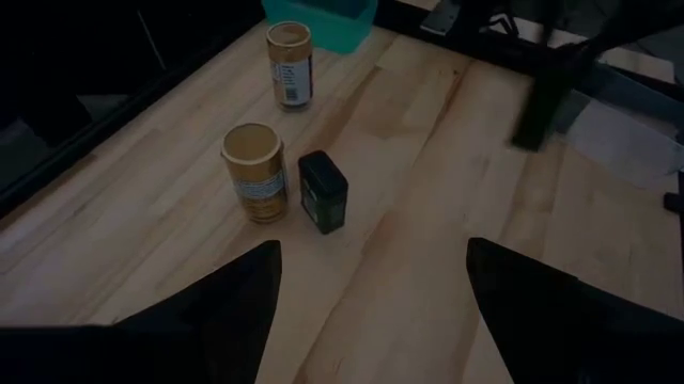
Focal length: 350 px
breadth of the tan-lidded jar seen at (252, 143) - 5.5 cm
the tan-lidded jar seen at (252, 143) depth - 33.9 cm
